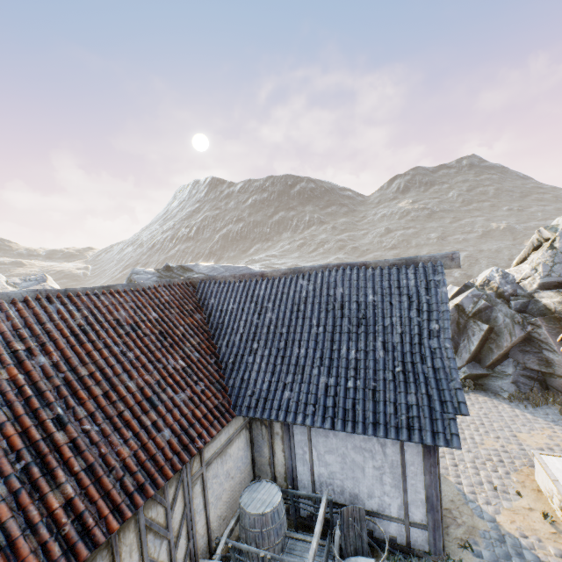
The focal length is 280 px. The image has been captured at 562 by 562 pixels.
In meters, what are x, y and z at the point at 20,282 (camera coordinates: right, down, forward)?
(-18.52, 0.09, 19.98)

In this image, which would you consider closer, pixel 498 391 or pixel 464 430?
pixel 464 430

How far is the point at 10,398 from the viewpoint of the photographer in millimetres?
3932

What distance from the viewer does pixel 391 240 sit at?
6719cm

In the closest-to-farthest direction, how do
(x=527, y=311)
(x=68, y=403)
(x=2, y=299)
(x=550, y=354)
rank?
1. (x=68, y=403)
2. (x=2, y=299)
3. (x=550, y=354)
4. (x=527, y=311)

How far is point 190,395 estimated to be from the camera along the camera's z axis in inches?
229

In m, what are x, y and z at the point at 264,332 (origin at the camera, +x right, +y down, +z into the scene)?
(-0.42, 1.32, 7.21)

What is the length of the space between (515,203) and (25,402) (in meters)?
104

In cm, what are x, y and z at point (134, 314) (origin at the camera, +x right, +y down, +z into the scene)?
(-350, 81, 672)

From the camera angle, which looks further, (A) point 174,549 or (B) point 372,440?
(B) point 372,440

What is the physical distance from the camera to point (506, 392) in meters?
11.8

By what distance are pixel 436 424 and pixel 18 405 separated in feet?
21.1

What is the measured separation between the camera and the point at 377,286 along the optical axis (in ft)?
22.3

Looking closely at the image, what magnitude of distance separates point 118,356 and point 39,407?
1.53 m

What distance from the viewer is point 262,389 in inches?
249

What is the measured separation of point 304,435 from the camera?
6578mm

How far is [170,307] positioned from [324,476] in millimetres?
5665

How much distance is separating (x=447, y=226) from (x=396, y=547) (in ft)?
252

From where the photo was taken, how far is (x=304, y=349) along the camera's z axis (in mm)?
6527

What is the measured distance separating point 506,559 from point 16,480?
8508 millimetres

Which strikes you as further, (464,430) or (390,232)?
(390,232)

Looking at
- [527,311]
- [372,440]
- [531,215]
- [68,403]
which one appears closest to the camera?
[68,403]

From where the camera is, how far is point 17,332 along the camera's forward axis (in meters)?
4.71
